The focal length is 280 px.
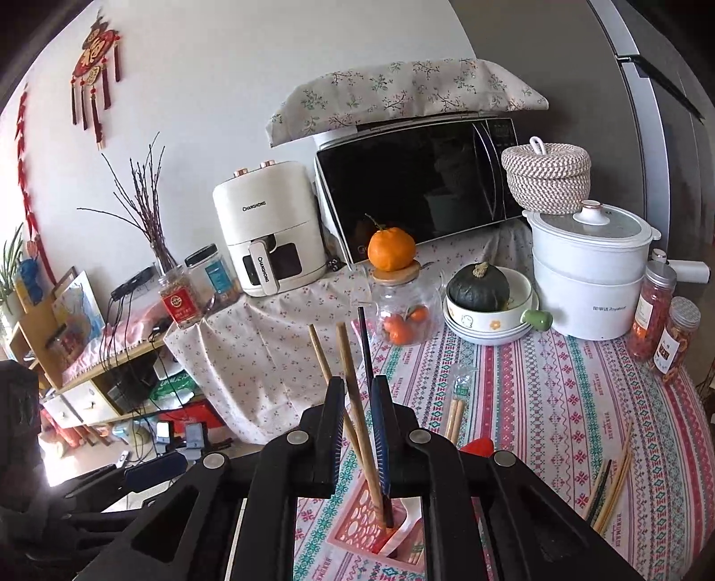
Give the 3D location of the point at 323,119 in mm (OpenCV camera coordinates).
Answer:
(-60, -326, 373)

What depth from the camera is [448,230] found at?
550 millimetres

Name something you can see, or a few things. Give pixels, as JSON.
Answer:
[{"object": "wooden chopstick", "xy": [358, 402]}]

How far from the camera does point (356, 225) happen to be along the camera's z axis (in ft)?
1.68

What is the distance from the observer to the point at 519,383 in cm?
33.1

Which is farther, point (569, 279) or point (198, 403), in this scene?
point (198, 403)

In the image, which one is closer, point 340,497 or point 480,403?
point 340,497

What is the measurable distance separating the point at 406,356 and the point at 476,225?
338mm

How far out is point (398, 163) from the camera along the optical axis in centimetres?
46.5

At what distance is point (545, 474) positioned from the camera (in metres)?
0.21

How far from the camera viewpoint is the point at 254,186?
49.8 centimetres

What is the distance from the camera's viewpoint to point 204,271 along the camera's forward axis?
1.919 ft

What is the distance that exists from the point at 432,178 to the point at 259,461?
1.825 feet

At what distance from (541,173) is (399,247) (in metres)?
0.26

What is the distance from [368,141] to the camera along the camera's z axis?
433 mm

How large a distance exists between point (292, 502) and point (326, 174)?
504mm

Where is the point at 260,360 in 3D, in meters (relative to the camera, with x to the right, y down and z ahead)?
(-0.250, 0.117, 0.658)

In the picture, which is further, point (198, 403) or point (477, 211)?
point (198, 403)
